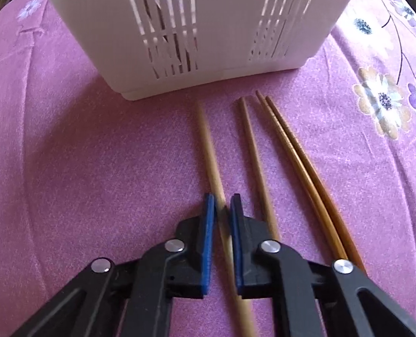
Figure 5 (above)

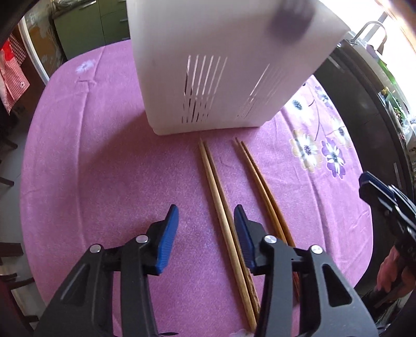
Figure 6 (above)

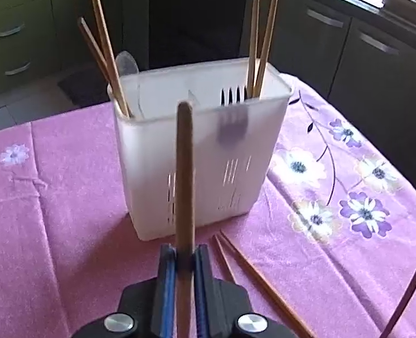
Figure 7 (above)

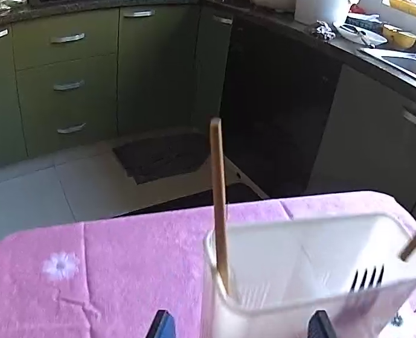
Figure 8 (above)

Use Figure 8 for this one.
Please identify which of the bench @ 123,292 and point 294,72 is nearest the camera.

the bench @ 123,292

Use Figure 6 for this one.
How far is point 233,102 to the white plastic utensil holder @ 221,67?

approx. 4.2cm

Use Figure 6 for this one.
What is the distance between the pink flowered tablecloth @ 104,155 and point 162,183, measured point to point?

approx. 7.0cm

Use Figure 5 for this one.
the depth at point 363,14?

approx. 16.2cm

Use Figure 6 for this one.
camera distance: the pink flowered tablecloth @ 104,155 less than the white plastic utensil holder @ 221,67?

no

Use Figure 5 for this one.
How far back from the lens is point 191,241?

approx. 8.9cm

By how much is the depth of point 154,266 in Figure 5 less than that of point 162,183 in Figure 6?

7.2cm

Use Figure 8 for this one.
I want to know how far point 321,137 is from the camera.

approx. 121.2cm

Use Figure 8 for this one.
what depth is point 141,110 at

approx. 186.1cm

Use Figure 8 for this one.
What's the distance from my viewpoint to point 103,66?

approx. 162.0cm

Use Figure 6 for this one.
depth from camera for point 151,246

approx. 7.6cm

